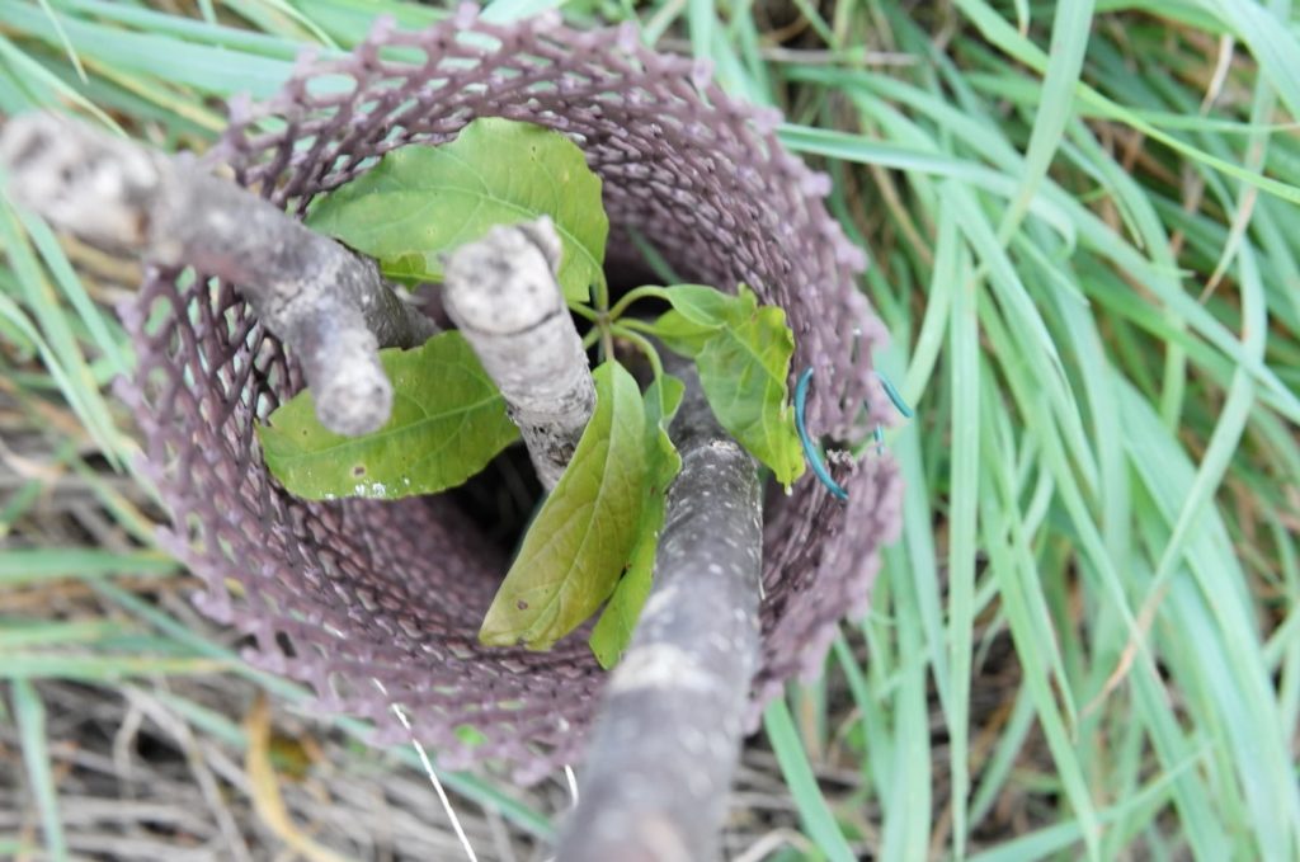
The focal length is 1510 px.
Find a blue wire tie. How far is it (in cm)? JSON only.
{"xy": [809, 441], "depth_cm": 32.5}
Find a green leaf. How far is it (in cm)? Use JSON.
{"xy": [471, 201], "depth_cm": 33.8}
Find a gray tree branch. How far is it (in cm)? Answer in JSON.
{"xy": [524, 335], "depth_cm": 28.7}
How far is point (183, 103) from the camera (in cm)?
44.4
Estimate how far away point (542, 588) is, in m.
0.34
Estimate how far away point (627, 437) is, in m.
0.33
